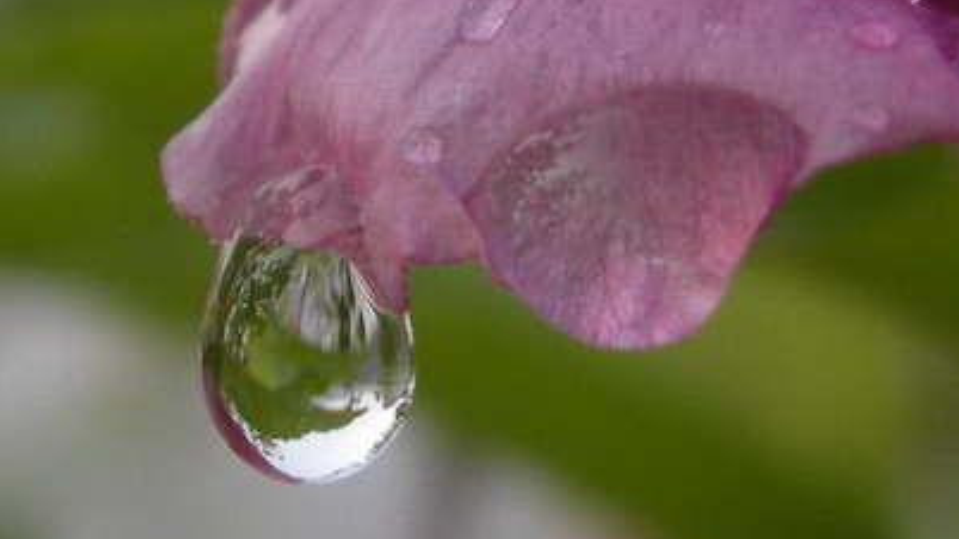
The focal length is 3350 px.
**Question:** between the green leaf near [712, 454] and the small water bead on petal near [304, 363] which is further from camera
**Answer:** That would be the green leaf.

